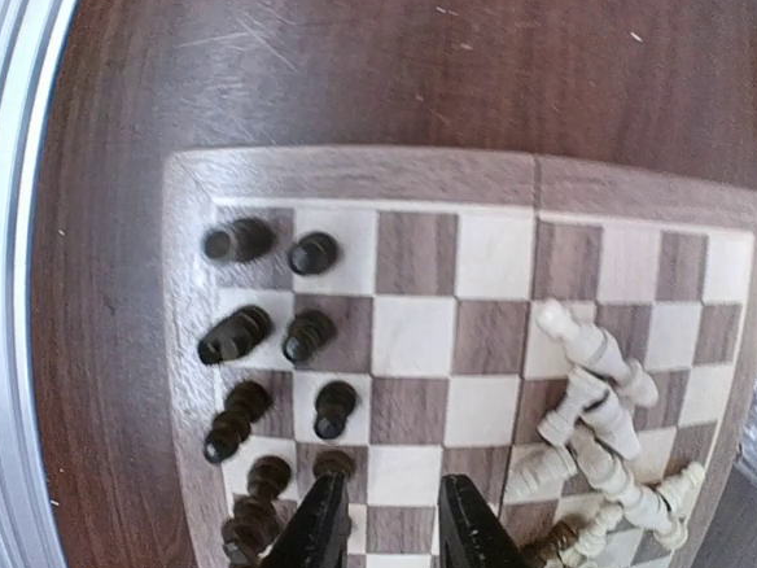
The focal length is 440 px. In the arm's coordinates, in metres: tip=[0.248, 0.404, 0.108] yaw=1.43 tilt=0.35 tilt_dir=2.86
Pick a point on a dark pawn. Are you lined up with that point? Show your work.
Dark pawn: at (335, 406)
Going straight down, the gripper lands at: (383, 392)
Error right in the image ≈ -0.016 m
Error up in the image ≈ 0.002 m
Image right, in the arm's axes = (cos(yaw), sin(yaw)) = (cos(1.43), sin(1.43)) = (0.140, 0.990)
Image up, in the arm's axes = (-sin(yaw), cos(yaw)) = (-0.990, 0.140)
Move = error right * image right + error up * image up = -0.016 * (0.140, 0.990) + 0.002 * (-0.990, 0.140) = (-0.004, -0.016) m
Target = tip + move = (0.248, 0.404) + (-0.004, -0.016) = (0.244, 0.388) m
Length of the move = sqrt((-0.004)^2 + (-0.016)^2) = 0.016 m
Lined up (within 0.02 m)? 0.016 < 0.02, so yes
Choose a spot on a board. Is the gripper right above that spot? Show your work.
Board: at (459, 239)
Going straight down, the gripper lands at: (383, 392)
Error right in the image ≈ 0.029 m
Error up in the image ≈ 0.058 m
Image right, in the arm's axes = (cos(yaw), sin(yaw)) = (cos(1.43), sin(1.43)) = (0.140, 0.990)
Image up, in the arm's axes = (-sin(yaw), cos(yaw)) = (-0.990, 0.140)
Move = error right * image right + error up * image up = 0.029 * (0.140, 0.990) + 0.058 * (-0.990, 0.140) = (-0.053, 0.037) m
Target = tip + move = (0.248, 0.404) + (-0.053, 0.037) = (0.195, 0.441) m
Length of the move = sqrt((-0.053)^2 + 0.037^2) = 0.065 m
Lined up (within 0.02 m)? 0.065 >= 0.02, so no
